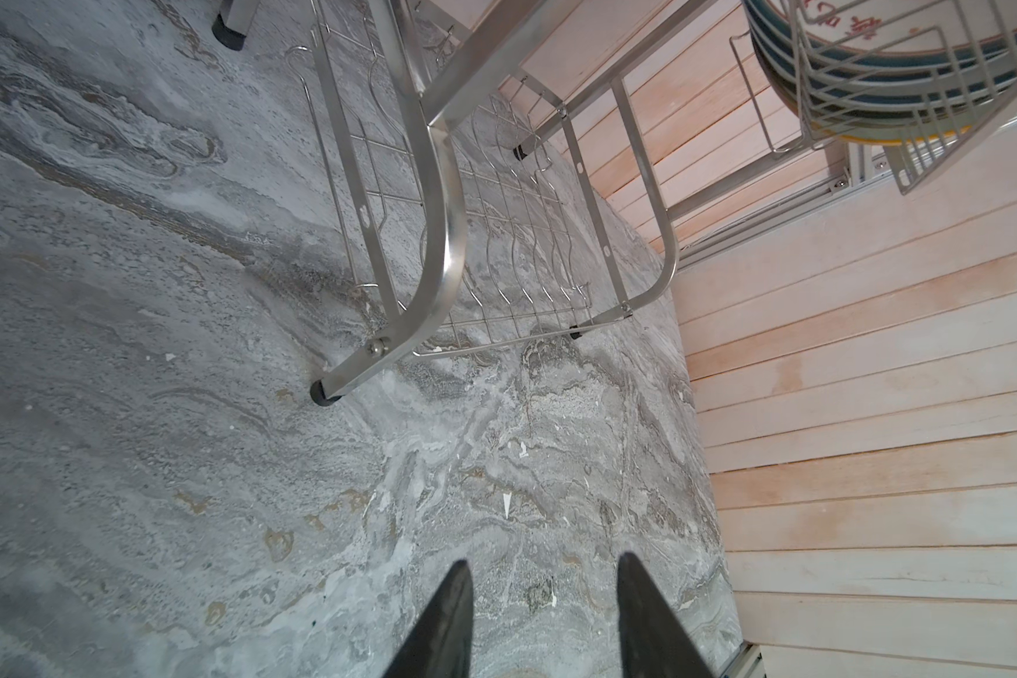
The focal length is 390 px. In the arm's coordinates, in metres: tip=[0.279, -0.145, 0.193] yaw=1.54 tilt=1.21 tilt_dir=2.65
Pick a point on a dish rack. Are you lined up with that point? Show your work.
Dish rack: pixel (457, 210)
Where the gripper would land, going straight down: (276, 583)
Error right in the picture ≈ -0.022 m (measured parallel to the ground, though from here the point appears right of the landing spot)
Error up in the picture ≈ 0.119 m
Picture right, in the arm's axes = (cos(yaw), sin(yaw)) = (cos(1.54), sin(1.54)) = (0.031, 1.000)
Picture up, in the arm's axes = (-sin(yaw), cos(yaw)) = (-1.000, 0.031)
Move = error right × picture right + error up × picture up = -0.022 × (0.031, 1.000) + 0.119 × (-1.000, 0.031) = (-0.120, -0.018) m
Target = tip + move = (0.279, -0.145) + (-0.120, -0.018) = (0.159, -0.163) m
Distance to move = √((-0.120)² + (-0.018)²) = 0.121 m
Lined up (within 0.02 m)? 0.121 ≥ 0.02, so no
